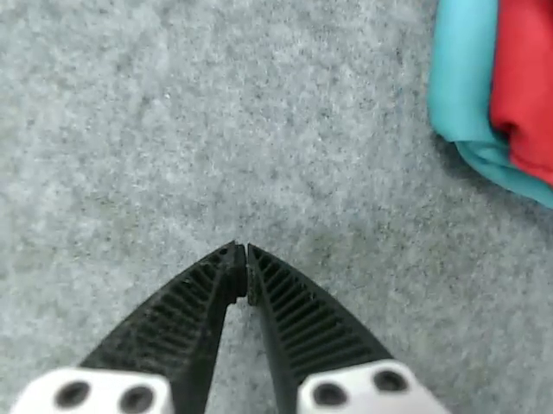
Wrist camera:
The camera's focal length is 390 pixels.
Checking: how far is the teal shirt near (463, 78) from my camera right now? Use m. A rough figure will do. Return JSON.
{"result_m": 0.13}
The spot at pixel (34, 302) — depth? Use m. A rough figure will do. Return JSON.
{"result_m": 0.13}
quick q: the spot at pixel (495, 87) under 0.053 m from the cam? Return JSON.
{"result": false}
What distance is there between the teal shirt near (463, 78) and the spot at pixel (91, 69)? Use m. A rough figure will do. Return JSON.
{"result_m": 0.13}
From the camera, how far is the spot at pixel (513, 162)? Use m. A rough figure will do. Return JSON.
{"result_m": 0.13}
